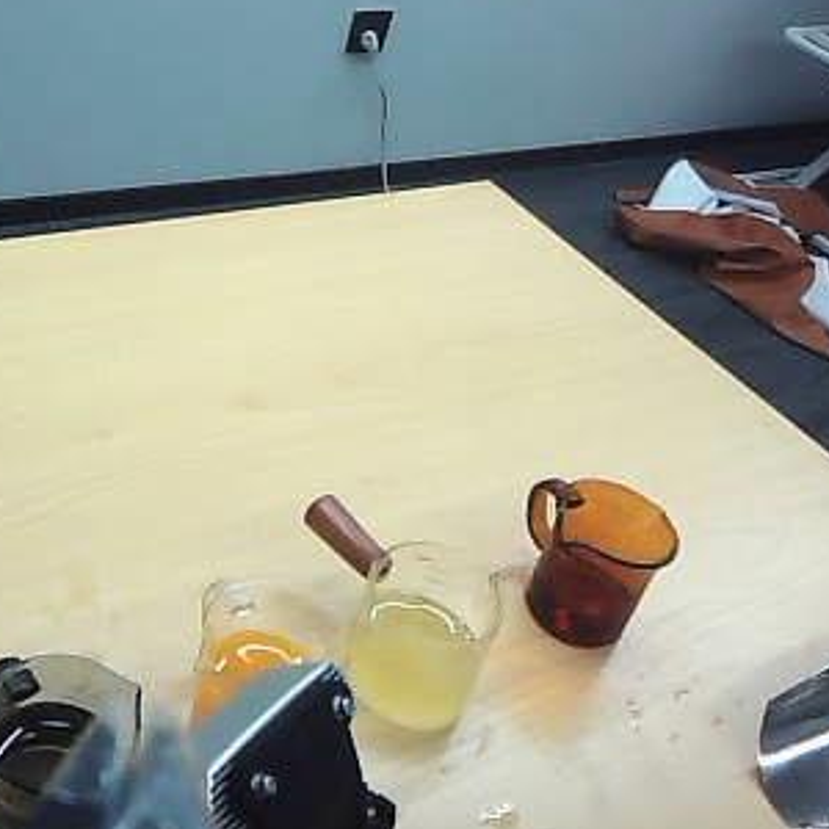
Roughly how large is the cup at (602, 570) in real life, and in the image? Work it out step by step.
True size ≈ 8.0 cm
Edge pixels: (602, 479), (602, 645)
Size in pixels = 645 - 479 = 166 px
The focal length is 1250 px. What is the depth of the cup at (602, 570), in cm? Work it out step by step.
Depth = focal length · true size / size in pixels = 1250 · 8.0 / 166 = 60.2 cm
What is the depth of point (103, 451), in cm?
66.2
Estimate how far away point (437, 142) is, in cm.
267.8
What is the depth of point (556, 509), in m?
0.616
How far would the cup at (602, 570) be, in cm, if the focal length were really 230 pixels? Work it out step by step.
Depth = focal length · true size / size in pixels = 230 · 8.0 / 166 = 11.1 cm
